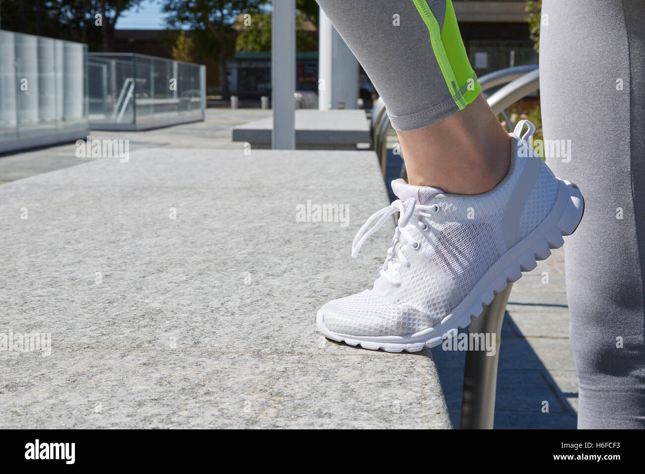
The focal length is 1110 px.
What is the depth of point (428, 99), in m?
0.892
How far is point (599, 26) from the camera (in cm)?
94.3
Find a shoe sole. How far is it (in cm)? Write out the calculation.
Position in the image: (488, 282)
Edges: (364, 348), (583, 210)
Apparent span = √((583 - 364)² + (348 - 210)²) = 259 px
Actual span ≈ 22.4 cm
Depth = focal length · actual span / apparent span = 1110 · 22.4 / 259 = 96.0 cm
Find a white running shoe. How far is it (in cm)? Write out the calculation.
Position in the image: (454, 253)
Edges: (330, 338), (560, 180)
Apparent span = √((560 - 330)² + (338 - 180)²) = 279 px
Actual span ≈ 24.1 cm
Depth = focal length · actual span / apparent span = 1110 · 24.1 / 279 = 95.9 cm
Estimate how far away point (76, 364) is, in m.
0.919
